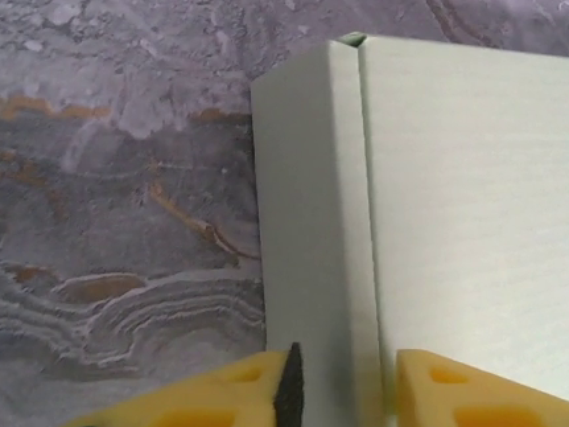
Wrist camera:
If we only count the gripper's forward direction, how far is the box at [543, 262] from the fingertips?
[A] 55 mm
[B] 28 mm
[B] 28 mm
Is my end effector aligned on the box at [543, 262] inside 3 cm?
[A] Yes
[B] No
[B] No
